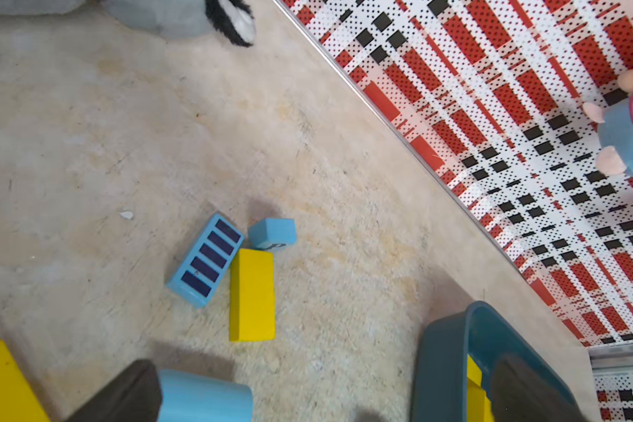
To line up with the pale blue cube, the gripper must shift left.
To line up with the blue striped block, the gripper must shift left.
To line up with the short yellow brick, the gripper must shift left.
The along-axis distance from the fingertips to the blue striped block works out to 138 mm.
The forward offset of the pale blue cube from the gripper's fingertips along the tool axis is 170 mm.
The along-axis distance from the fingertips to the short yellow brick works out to 137 mm.
